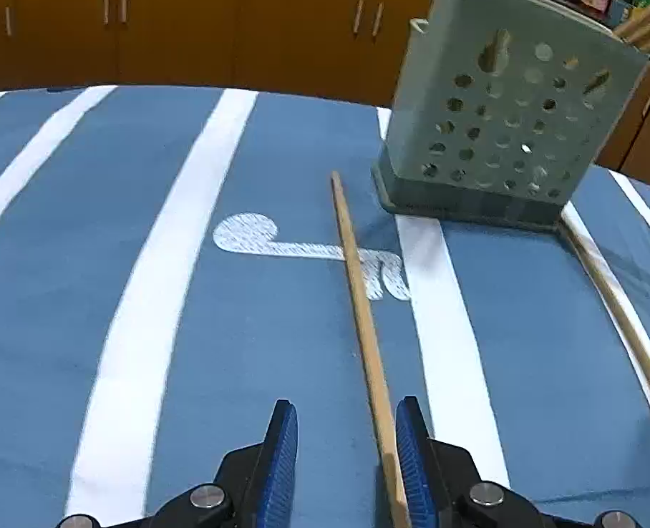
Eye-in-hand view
I want to know how far the point at 167,479 is from the camera. -> 12.9cm.
what is distance of the point at 389,21 to the camera -> 118.7cm.
Report the depth value at the point at 150,193. -> 23.9cm.
Where along the depth axis is the point at 62,345, counting from the camera? -> 15.9cm.
Need to know if the point at 564,61 is further from the camera than the point at 335,162. Write 1 for yes and 0 for no. -> 0
What's the camera depth reading for the point at 322,249? -> 22.6cm.
